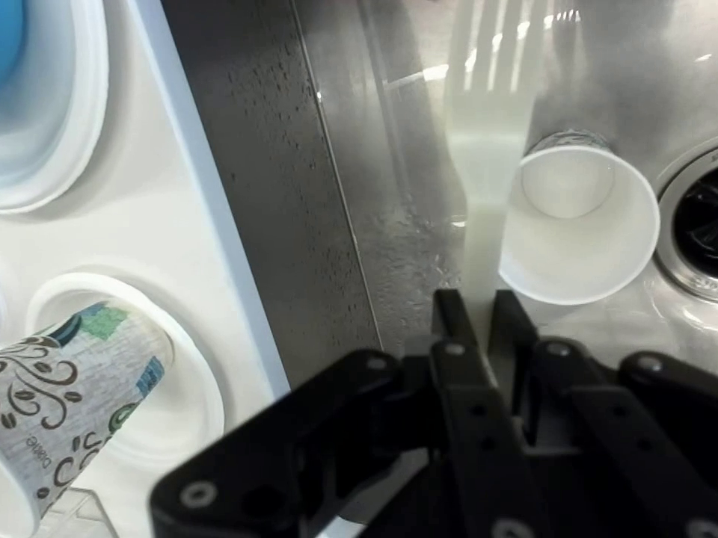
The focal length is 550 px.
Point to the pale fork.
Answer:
(488,149)

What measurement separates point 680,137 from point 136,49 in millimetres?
330

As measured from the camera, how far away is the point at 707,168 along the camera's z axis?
357 millimetres

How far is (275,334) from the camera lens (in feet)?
1.132

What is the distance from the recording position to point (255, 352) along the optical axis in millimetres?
323

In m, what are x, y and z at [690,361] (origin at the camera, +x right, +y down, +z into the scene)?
(0.248, 0.069, 0.404)

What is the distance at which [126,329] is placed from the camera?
0.318 metres

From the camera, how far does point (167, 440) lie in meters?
0.376

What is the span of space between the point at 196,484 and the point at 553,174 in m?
0.341

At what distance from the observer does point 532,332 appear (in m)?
0.137

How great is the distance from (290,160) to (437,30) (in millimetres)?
136

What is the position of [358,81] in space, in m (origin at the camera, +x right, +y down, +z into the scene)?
(0.000, -0.140, 0.412)

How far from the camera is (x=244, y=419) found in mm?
349

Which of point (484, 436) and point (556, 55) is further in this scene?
point (556, 55)

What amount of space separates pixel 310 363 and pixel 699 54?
12.50 inches

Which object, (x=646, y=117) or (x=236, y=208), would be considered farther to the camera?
(x=646, y=117)

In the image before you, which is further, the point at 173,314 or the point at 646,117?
the point at 646,117

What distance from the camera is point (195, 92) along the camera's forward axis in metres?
0.295
